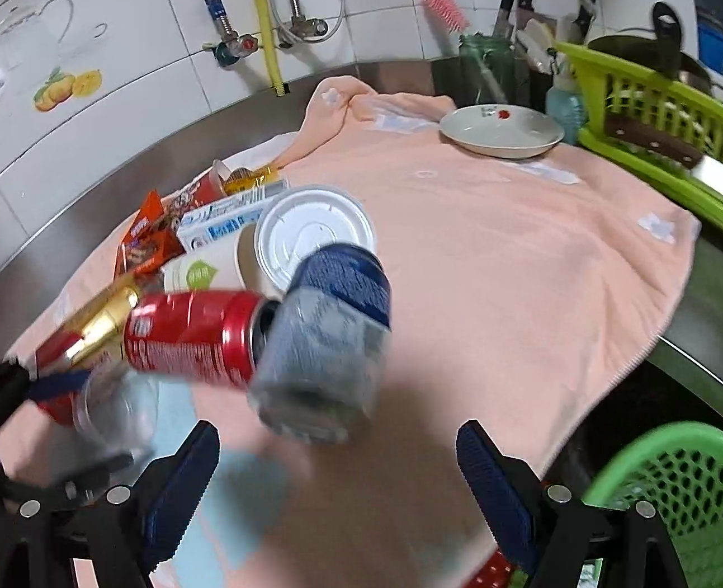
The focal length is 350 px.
Distance of the surface at (504, 467) from the lens (cm)? Roughly is fine.
Answer: 8 centimetres
If I'm looking through this camera, how far away is the surface at (171, 120) (cm)? Roughly is fine.
Answer: 41 centimetres
i need the depth for the surface at (343, 520)
Use cm. Roughly is fine.
Answer: 15 centimetres
